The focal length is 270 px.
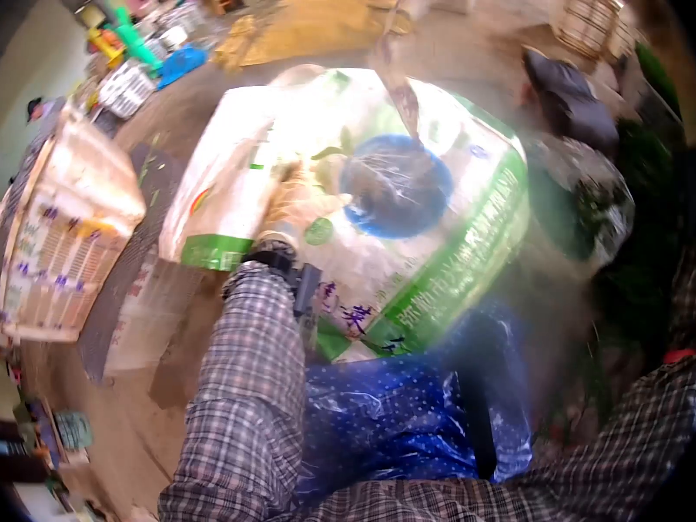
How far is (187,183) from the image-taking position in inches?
21.72

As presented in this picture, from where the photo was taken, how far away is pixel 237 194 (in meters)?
0.366

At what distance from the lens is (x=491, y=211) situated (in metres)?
0.373

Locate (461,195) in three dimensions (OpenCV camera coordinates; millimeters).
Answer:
(174, -97, 372)

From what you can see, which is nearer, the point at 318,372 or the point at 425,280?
the point at 318,372

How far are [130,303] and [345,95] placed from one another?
792 millimetres

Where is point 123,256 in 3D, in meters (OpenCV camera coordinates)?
(-0.587, -0.003, 0.518)

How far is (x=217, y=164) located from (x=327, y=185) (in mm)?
303

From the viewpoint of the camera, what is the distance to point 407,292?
14.32 inches

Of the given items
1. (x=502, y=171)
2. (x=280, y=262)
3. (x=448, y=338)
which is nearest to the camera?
(x=280, y=262)

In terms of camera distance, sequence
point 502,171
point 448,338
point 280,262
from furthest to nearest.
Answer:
point 502,171, point 448,338, point 280,262

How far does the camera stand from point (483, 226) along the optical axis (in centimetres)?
36.8

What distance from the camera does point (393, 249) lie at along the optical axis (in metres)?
0.381

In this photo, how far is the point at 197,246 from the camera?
37.4 cm

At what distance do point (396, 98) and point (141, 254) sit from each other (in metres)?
0.668

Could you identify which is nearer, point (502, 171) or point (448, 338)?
point (448, 338)

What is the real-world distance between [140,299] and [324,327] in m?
0.626

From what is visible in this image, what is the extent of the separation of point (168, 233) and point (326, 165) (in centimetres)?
37.6

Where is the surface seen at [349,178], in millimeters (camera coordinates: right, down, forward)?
(2, -136, 430)

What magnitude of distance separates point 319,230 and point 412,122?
0.713 feet

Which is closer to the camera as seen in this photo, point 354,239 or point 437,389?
point 437,389

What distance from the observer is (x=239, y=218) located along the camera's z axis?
36.0 cm

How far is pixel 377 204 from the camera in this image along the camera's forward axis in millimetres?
412
